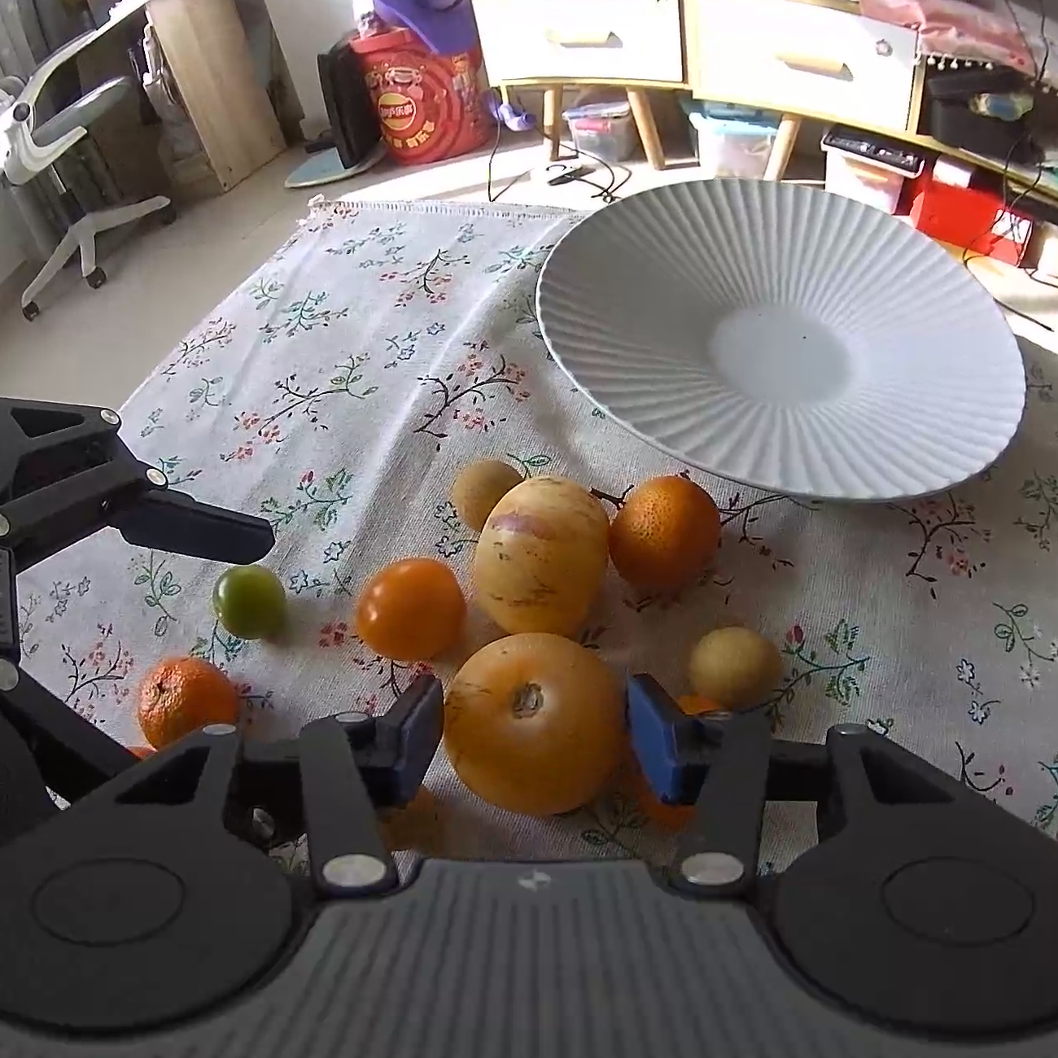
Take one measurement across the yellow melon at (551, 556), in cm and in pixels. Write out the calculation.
True size ~ 3.8 cm
Endpoints: (474, 552), (607, 559)
Size in pixels = sqrt((607 - 474)**2 + (559 - 552)**2) = 133 px
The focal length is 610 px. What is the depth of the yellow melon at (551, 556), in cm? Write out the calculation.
Depth = focal length * true size / size in pixels = 610 * 3.8 / 133 = 17.4 cm
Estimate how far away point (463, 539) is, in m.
0.221
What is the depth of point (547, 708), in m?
0.147
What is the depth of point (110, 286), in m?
1.190
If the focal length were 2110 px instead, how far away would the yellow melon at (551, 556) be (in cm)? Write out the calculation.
Depth = focal length * true size / size in pixels = 2110 * 3.8 / 133 = 60.3 cm
